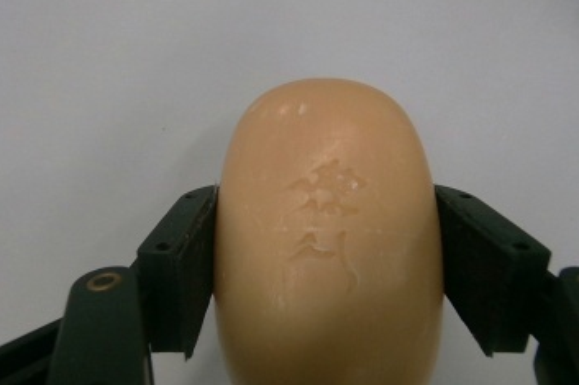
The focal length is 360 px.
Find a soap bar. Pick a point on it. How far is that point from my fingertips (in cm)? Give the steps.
Where the fingertips would meet: pixel (315, 213), depth ≈ 11.4 cm
Soap bar: pixel (330, 258), depth ≈ 7.4 cm
Forward = object depth - fingertip depth = 7.4 - 11.4 = -4.0 cm
Right of the fingertips ≈ 0.0 cm
Down from the fingertips ≈ 0.7 cm
Total distance = √(forward² + right² + down²) = √((-4.0)² + 0.0² + 0.7²) = 4.1 cm
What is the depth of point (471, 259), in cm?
7.7
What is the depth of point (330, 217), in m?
0.08
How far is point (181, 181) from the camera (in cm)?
14.3
